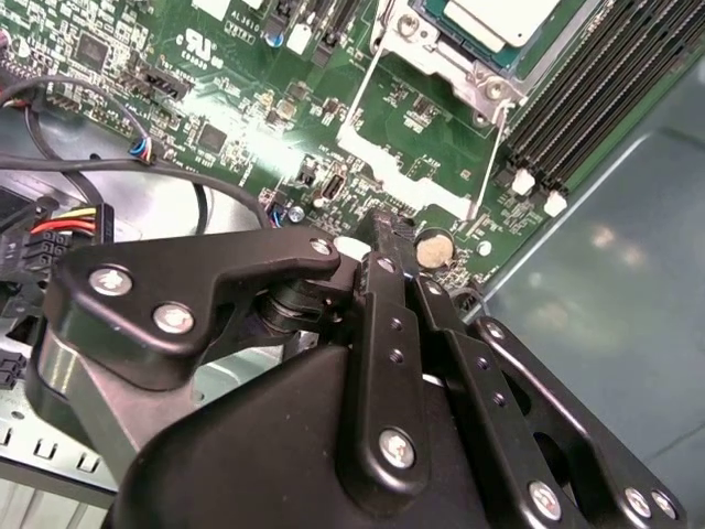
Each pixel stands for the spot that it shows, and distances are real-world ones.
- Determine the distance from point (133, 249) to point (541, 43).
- 180 mm
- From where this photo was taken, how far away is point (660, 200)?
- 172 mm
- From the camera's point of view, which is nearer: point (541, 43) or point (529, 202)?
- Point (541, 43)
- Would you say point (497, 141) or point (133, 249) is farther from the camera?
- Point (497, 141)
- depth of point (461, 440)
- 81 mm
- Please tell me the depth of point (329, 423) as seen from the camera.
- 71 mm
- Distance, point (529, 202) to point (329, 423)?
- 185 mm
